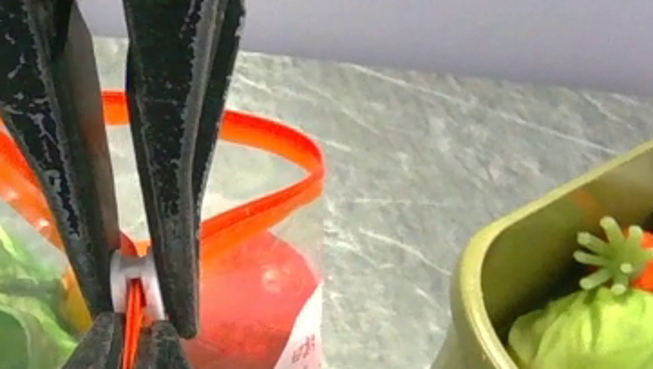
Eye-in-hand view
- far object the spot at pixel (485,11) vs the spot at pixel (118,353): spot at pixel (485,11)
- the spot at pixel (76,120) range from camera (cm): 13.4
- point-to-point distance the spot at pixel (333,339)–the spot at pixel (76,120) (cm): 39.4
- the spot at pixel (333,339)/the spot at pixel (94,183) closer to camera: spot at pixel (94,183)
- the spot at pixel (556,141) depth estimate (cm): 75.2
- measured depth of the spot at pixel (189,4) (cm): 12.1
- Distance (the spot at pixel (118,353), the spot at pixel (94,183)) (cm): 3.4
